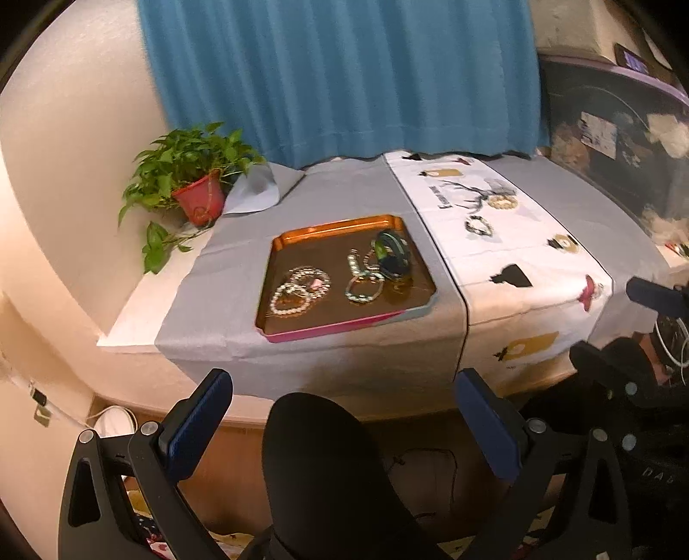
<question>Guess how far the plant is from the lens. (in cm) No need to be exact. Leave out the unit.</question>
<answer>58</answer>
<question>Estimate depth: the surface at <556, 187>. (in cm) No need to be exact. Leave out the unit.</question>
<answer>54</answer>
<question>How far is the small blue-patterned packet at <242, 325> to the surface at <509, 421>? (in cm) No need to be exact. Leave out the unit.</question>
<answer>No small blue-patterned packet in view</answer>
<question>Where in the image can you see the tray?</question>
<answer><340, 327></answer>
